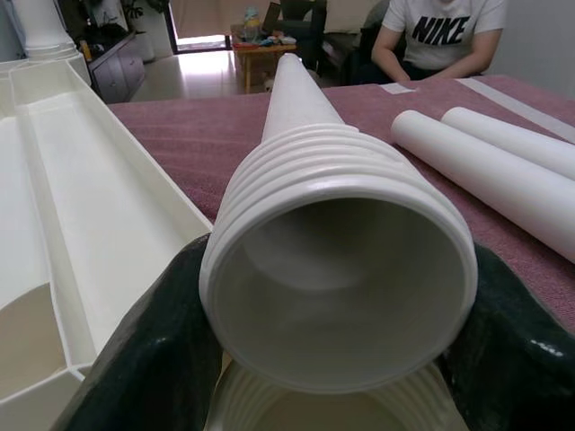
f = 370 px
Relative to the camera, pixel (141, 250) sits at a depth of 18.9 cm.
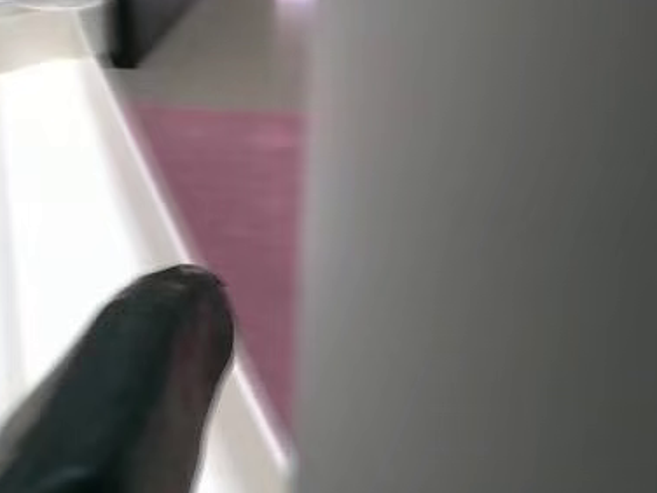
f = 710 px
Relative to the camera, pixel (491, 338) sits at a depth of 4.7 cm.
